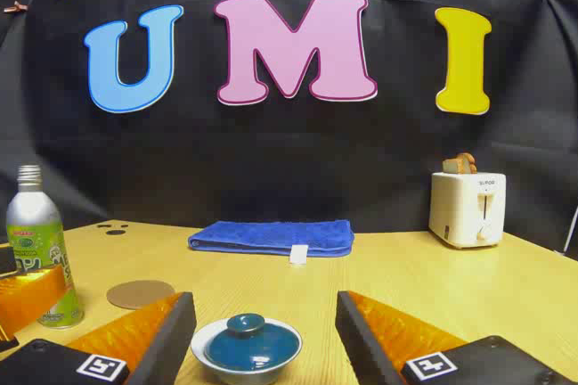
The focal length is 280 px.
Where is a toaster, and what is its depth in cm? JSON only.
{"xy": [467, 208], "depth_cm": 45.8}
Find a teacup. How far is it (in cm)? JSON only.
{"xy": [246, 353], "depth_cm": 15.3}
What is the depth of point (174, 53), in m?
0.675
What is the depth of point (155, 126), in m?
0.740
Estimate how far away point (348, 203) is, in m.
0.710
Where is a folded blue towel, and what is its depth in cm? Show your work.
Location: (273, 238)
Opposite edges: (188, 242), (353, 241)
Size in pixels = sqrt((353 - 188)**2 + (242 - 241)**2) = 165 px
True size ~ 36.6 cm
Depth = focal length * true size / size in pixels = 280 * 36.6 / 165 = 62.1 cm
